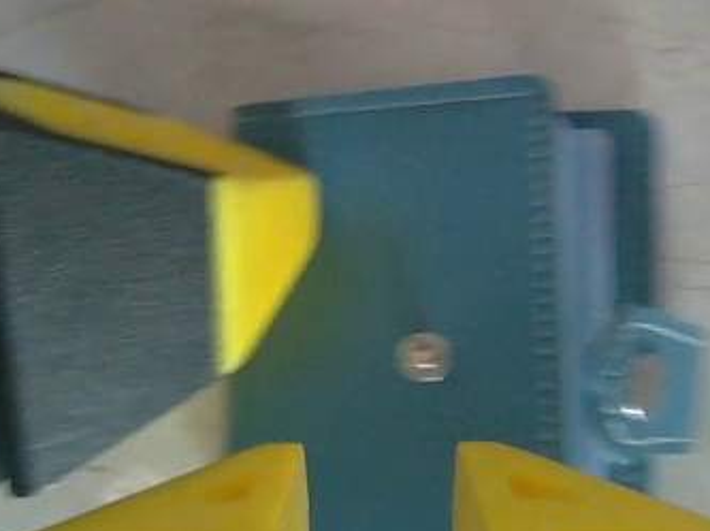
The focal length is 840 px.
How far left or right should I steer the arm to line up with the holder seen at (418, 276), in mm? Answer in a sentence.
Seen from the wrist camera, the holder seen at (418, 276) is offset from the fingertips by 8 mm to the right.
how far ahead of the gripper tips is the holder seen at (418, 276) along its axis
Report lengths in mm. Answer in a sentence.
Along where the gripper points, the separation between its tips and the holder seen at (418, 276) is 65 mm.
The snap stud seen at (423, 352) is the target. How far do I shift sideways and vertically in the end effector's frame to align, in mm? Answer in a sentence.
The sideways and vertical offset from the gripper's axis to the snap stud seen at (423, 352) is 9 mm to the right and 27 mm down.
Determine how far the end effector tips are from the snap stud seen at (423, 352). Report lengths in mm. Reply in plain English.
Straight-line range from the fingertips to the snap stud seen at (423, 352): 64 mm.
